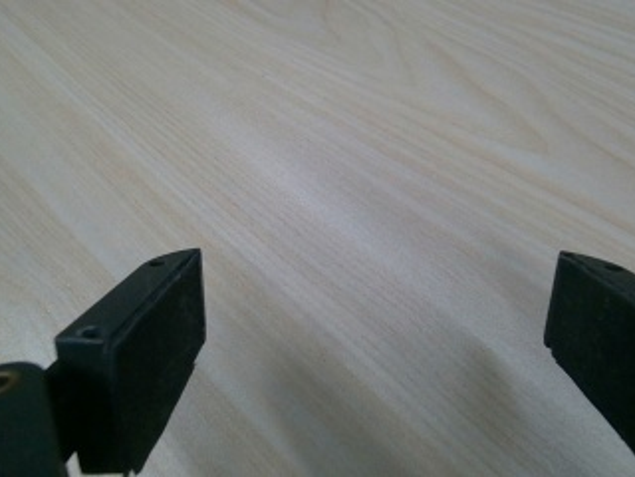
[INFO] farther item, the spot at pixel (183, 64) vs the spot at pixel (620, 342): The spot at pixel (183, 64)
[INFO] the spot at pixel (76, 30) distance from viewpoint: 19.7 centimeters
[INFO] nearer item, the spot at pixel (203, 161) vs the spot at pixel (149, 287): The spot at pixel (149, 287)
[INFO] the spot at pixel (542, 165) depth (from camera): 14.5 centimeters
